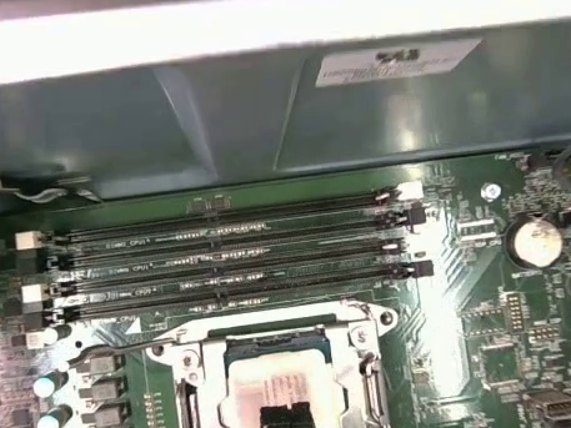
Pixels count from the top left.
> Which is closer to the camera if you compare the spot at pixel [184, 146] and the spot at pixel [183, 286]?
The spot at pixel [184, 146] is nearer the lens.
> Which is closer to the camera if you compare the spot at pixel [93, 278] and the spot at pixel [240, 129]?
The spot at pixel [240, 129] is nearer the lens.
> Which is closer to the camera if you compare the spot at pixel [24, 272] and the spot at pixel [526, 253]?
The spot at pixel [24, 272] is nearer the lens.
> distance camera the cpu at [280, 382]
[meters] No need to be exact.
I'd say 0.19m.
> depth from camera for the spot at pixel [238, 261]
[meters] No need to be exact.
Around 0.20m.
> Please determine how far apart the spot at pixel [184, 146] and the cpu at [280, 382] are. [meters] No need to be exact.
Roughly 0.10m.
